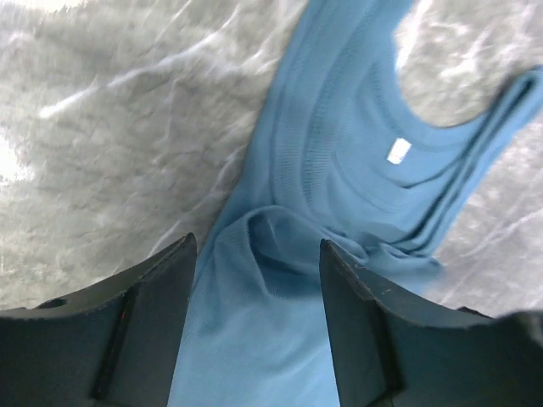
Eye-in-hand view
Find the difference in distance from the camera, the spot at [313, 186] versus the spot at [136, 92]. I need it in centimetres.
6.5
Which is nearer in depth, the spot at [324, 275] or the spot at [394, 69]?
spot at [324, 275]
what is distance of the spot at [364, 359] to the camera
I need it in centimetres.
7.9
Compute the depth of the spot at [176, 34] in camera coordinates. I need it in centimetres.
14.4
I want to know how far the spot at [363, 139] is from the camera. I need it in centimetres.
21.5
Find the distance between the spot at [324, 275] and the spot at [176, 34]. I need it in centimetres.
12.2
